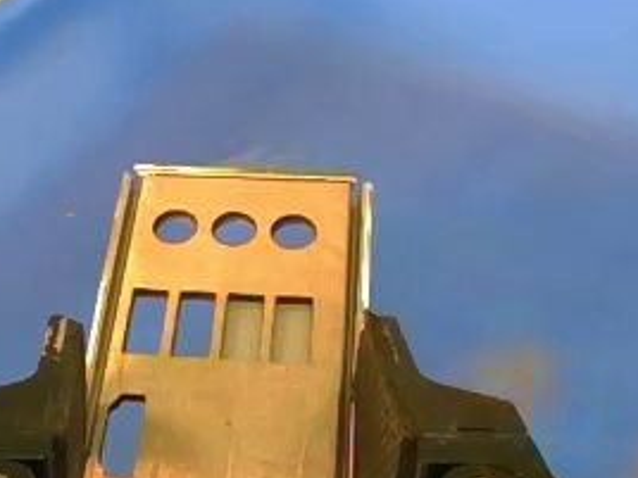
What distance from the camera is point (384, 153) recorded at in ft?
1.343

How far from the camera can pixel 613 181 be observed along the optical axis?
15.36 inches

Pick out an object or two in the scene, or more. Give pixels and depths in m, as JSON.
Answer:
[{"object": "silver plate", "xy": [222, 474], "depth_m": 0.163}]

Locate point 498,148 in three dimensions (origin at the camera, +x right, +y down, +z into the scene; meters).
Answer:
(0.065, -0.033, 0.406)

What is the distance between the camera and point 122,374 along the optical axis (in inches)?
6.82

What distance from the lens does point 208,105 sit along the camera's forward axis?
43.5 centimetres

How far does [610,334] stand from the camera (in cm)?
34.3

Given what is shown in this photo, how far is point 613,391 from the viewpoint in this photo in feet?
1.072

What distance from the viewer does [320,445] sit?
0.167 meters

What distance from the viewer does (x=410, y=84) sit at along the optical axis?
0.434 m
